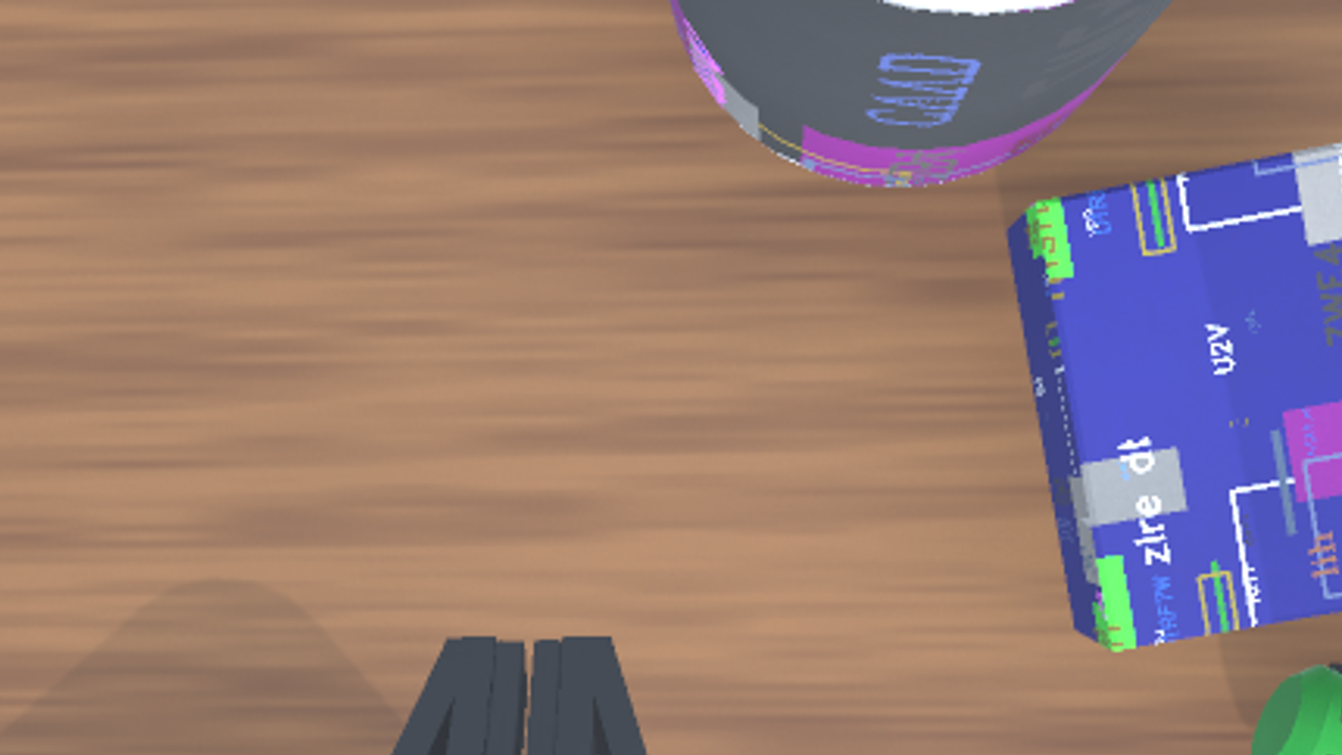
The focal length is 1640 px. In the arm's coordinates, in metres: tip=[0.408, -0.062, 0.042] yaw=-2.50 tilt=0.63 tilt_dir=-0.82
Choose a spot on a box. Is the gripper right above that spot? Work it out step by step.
Box: pixel (1262, 391)
Spot straight below the gripper: (645, 565)
Offset right in the picture ~ 0.090 m
Offset up in the picture ~ 0.027 m
Picture right, in the arm's axes = (cos(yaw), sin(yaw)) = (cos(-2.50), sin(-2.50)) = (-0.801, -0.598)
Picture up, in the arm's axes = (-sin(yaw), cos(yaw)) = (0.598, -0.801)
Move = offset right * picture right + offset up * picture up = 0.090 * (-0.801, -0.598) + 0.027 * (0.598, -0.801) = (-0.056, -0.075) m
New position = tip + move = (0.408, -0.062) + (-0.056, -0.075) = (0.352, -0.137) m
Length of the move = sqrt((-0.056)**2 + (-0.075)**2) = 0.094 m
Lined up (within 0.02 m)? 0.094 >= 0.02, so no
